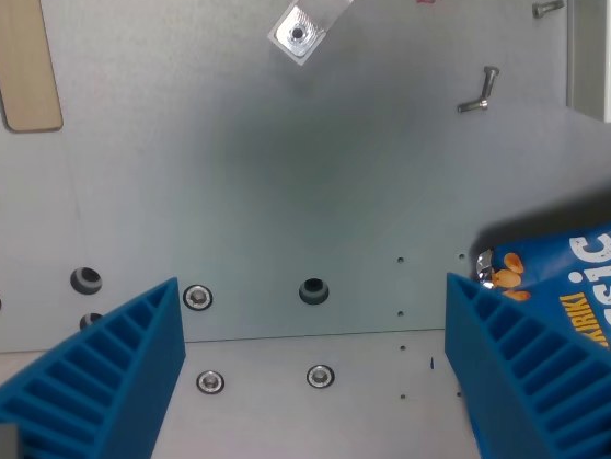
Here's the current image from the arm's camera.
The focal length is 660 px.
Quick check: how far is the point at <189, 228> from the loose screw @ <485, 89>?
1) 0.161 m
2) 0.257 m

1

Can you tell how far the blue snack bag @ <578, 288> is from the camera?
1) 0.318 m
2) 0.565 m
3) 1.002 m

1

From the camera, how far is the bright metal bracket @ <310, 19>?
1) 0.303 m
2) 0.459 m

1

